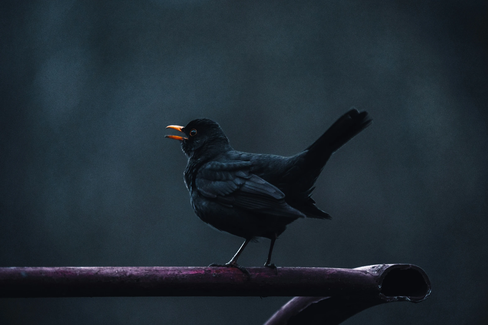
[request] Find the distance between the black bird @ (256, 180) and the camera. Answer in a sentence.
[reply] The black bird @ (256, 180) sits about 51.5 cm away.
